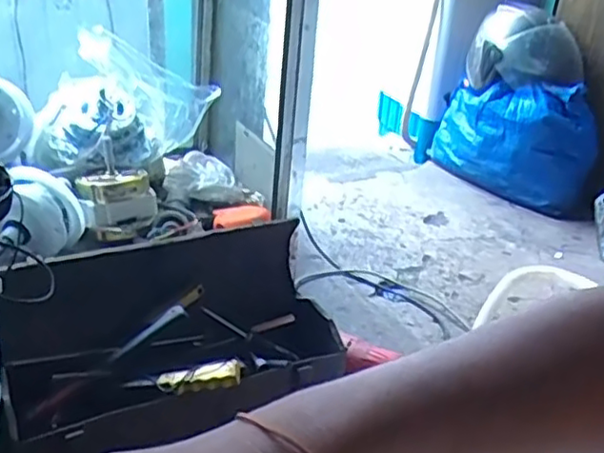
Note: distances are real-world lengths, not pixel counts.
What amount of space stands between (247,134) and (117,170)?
0.24m

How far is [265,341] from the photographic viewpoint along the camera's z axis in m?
1.00

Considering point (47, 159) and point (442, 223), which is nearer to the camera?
point (47, 159)

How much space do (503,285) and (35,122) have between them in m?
0.91

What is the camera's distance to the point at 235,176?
1283 millimetres

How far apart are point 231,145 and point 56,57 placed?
0.61m

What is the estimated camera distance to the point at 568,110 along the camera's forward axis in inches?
59.83

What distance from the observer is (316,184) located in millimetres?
1731

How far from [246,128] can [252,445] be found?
103.9cm

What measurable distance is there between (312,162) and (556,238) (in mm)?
713

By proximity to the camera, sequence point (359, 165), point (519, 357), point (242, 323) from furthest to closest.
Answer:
point (359, 165), point (242, 323), point (519, 357)

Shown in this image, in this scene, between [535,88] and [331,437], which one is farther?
[535,88]

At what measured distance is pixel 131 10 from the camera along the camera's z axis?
1.64m

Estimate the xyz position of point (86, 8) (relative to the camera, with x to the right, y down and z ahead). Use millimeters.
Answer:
(-528, -535, 1661)

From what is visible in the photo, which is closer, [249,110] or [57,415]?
[57,415]

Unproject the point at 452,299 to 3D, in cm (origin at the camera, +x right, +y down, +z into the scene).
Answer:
(30.0, 14.6, 134.7)

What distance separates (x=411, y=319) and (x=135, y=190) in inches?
21.87

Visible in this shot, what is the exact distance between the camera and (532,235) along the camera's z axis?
1580 millimetres

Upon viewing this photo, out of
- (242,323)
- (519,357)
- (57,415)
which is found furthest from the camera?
(242,323)

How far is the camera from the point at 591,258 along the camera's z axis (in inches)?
57.64

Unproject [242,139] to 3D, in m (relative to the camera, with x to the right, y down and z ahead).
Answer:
(-0.107, -0.157, 1.221)

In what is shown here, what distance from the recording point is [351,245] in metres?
1.50

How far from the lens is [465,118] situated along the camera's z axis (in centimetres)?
176.6
